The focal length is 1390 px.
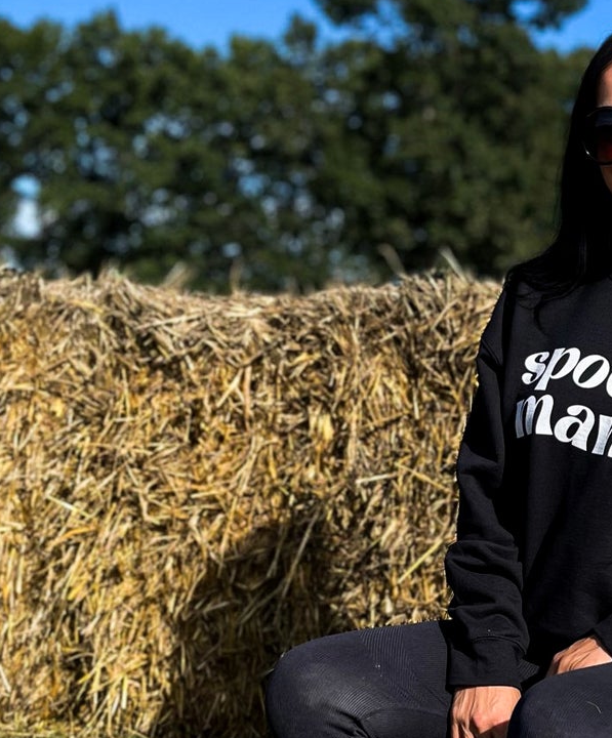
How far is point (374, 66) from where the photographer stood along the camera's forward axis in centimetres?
3759

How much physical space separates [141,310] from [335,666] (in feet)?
7.76

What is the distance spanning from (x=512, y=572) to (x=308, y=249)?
37.3 meters

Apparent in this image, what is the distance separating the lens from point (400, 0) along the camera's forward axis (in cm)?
3712

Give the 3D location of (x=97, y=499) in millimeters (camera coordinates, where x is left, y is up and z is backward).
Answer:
(725, -460, -4945)

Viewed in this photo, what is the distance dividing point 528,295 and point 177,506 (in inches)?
83.5

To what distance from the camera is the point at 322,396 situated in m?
4.54

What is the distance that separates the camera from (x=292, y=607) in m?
4.63

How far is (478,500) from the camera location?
2.89m

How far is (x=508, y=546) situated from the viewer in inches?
111

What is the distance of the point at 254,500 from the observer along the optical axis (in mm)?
4702

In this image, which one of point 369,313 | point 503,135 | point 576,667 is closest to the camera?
point 576,667

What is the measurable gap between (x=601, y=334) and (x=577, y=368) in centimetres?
9

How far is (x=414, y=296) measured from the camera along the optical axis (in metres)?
4.36

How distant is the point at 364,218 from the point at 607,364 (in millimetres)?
34588

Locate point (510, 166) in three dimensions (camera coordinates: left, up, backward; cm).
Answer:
(-525, 520, -3562)

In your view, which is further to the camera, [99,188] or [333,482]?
[99,188]

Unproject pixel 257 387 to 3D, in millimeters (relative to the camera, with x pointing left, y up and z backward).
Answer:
(158, -65, -4691)

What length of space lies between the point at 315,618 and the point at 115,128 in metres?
39.6

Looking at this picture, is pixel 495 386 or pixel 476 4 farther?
pixel 476 4

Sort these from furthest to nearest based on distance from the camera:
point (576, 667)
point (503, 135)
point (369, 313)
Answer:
point (503, 135) > point (369, 313) > point (576, 667)

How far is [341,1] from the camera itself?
3786 centimetres

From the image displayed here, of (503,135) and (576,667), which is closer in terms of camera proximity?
(576,667)
